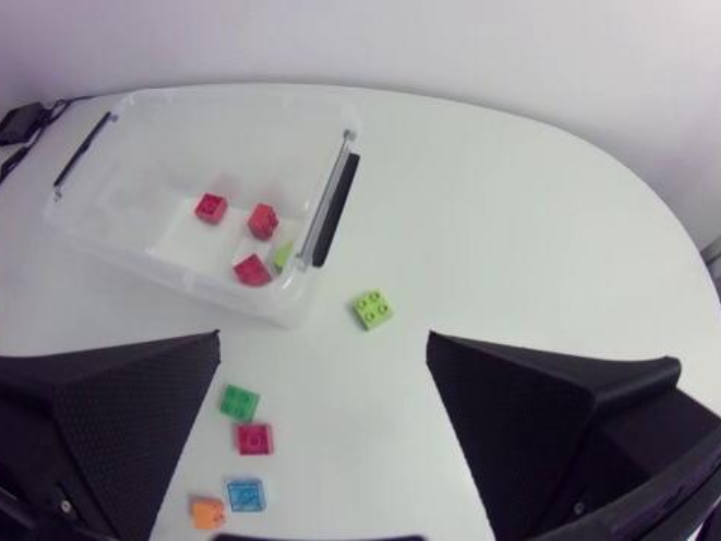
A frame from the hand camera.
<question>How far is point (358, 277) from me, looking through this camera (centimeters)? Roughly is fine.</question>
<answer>39 cm</answer>
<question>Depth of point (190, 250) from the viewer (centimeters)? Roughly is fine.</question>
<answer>41 cm</answer>
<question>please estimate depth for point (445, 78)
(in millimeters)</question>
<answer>507 mm</answer>
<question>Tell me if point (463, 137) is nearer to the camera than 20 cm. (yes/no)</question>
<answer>No</answer>
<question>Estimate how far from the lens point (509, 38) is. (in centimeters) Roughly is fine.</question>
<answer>40 cm</answer>
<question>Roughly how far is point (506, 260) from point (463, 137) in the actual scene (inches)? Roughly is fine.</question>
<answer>8 in</answer>
